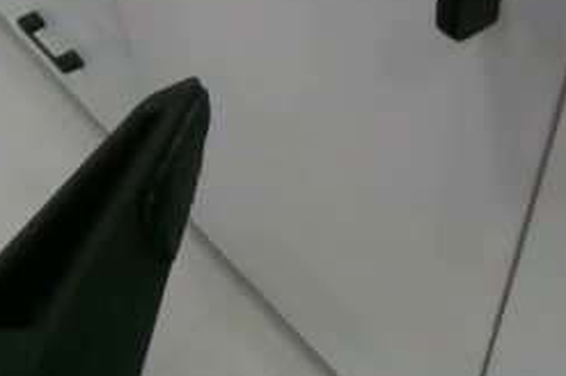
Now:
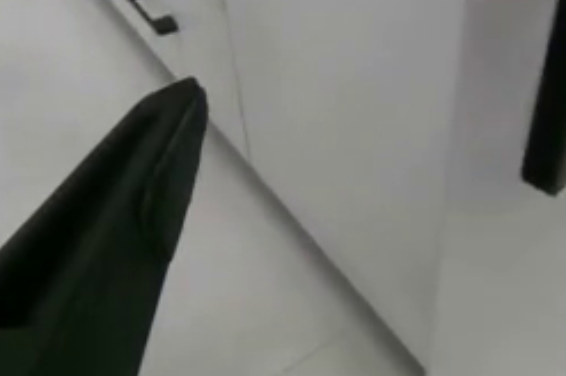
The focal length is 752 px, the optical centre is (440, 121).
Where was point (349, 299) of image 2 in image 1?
[295, 330]
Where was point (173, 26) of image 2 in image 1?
[77, 62]
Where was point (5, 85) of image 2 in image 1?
out of view
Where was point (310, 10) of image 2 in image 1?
[220, 70]
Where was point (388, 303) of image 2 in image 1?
[334, 349]
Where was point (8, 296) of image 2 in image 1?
on the gripper
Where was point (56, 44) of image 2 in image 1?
out of view
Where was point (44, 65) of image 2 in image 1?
out of view
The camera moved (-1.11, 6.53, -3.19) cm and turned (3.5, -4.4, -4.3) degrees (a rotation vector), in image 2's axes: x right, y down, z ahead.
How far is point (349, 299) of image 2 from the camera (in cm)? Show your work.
Match in image 1: (295, 330)
Lens distortion: small
Without the rotation = (295, 330) rotated by (-3.5, 4.4, 4.3) degrees = (335, 368)
Parallax in y = 368 - 299 = 69 px
Pixels from centre = 368 - 121 = 247 px
Depth = (focal length * move down - pixels from centre * move ahead) / parallax = (752 * 6.53 - 247 * (-3.19)) / 69 = (4910.56 - (-787.93)) / 69 = 5698.49 / 69 = 82.6 cm
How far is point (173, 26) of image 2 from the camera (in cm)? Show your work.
Match in image 1: (77, 62)
Lens distortion: small
Without the rotation = (77, 62) rotated by (-3.5, 4.4, 4.3) degrees = (150, 85)
Parallax in y = 85 - 26 = 59 px
Pixels from centre = 85 - 121 = -36 px
Depth = (focal length * move down - pixels from centre * move ahead) / parallax = (752 * 6.53 - (-36) * (-3.19)) / 59 = (4910.56 - 114.84) / 59 = 4795.72 / 59 = 81.3 cm
